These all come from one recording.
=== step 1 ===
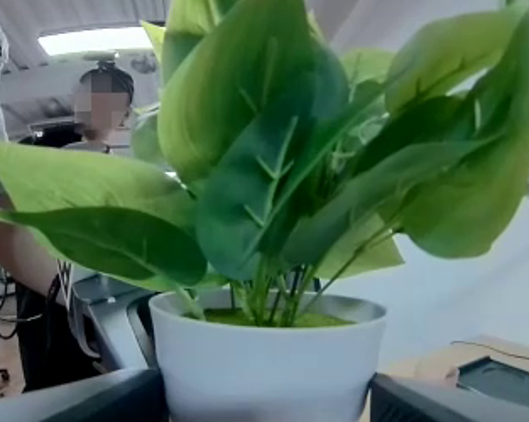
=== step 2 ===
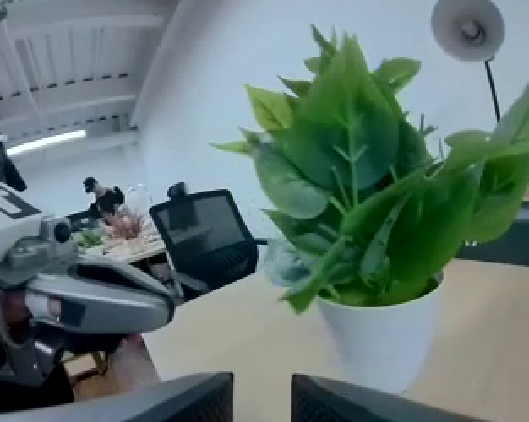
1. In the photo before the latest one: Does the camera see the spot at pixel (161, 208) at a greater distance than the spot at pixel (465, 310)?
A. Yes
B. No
B
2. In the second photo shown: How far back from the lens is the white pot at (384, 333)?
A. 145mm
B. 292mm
A
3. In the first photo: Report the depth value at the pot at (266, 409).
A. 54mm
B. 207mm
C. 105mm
A
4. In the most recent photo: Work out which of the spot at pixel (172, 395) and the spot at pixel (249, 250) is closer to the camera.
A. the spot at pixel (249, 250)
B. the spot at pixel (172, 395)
B
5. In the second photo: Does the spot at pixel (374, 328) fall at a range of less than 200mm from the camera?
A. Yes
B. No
A
